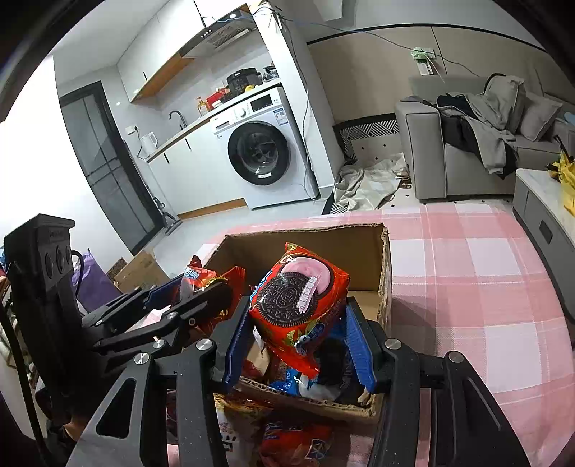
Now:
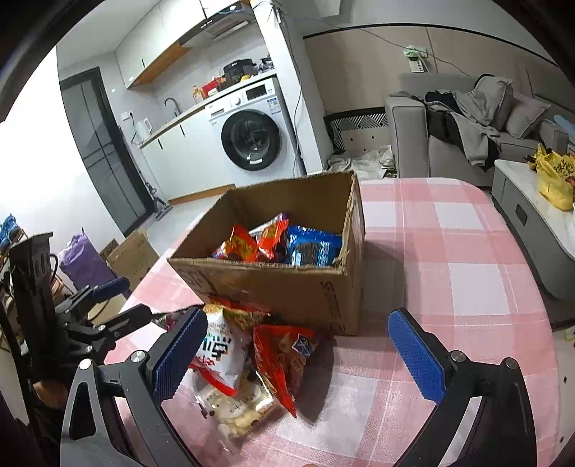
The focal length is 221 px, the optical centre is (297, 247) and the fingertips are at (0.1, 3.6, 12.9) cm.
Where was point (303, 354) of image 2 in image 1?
[317, 459]
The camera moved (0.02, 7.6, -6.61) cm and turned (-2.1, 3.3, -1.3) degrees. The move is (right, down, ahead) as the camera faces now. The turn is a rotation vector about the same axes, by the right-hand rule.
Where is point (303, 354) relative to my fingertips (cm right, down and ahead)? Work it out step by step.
Match in image 1: (317, 459)
Lens distortion: too large to triangulate
Estimated depth ≈ 19.9 cm
Right of the camera ≈ 0.6 cm
Down from the camera ≈ 10.4 cm
Offset = (right, down, depth) - fingertips = (0.6, 10.4, 19.9) - (0.1, 3.6, 12.9) = (0.5, 6.8, 7.0) cm
If I closed now, would that point be between the fingertips? no
